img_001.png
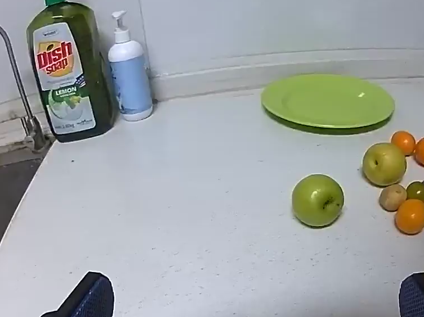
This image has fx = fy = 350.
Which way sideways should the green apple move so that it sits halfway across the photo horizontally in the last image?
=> left
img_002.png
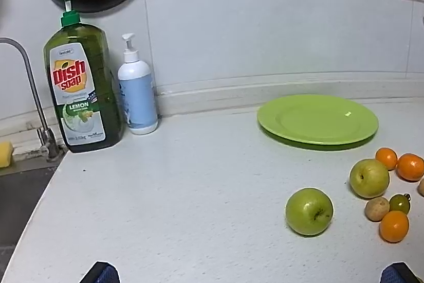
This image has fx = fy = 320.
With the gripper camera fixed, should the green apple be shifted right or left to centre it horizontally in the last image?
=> left
